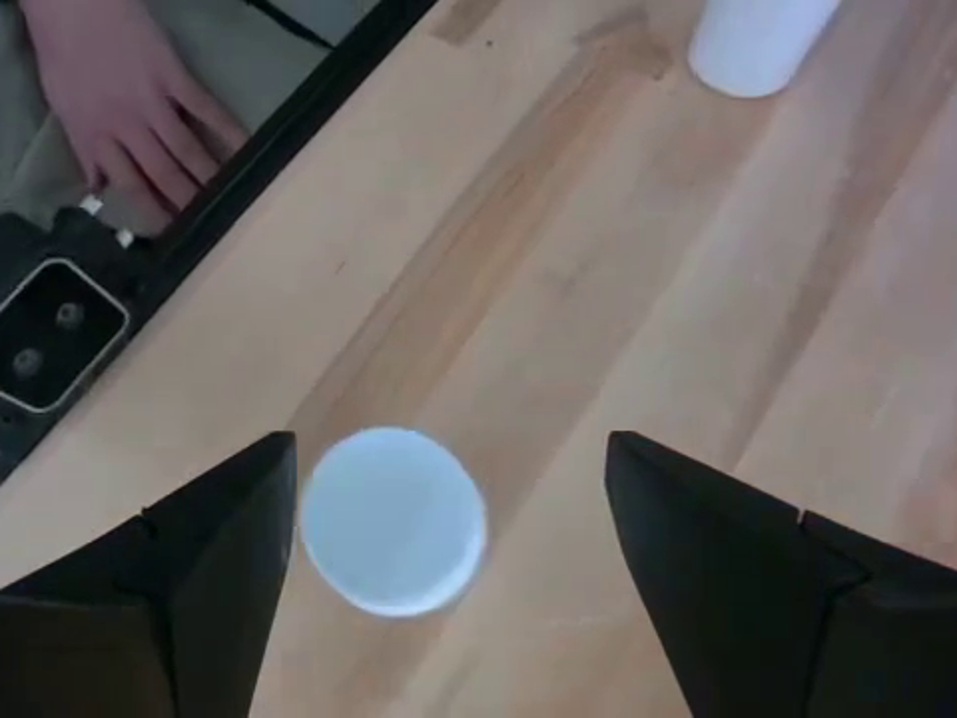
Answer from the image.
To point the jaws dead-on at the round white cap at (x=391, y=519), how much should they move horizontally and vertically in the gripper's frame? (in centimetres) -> 1.3 centimetres to the left / 2.6 centimetres down
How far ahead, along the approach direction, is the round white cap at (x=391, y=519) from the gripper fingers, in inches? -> 0.9 inches
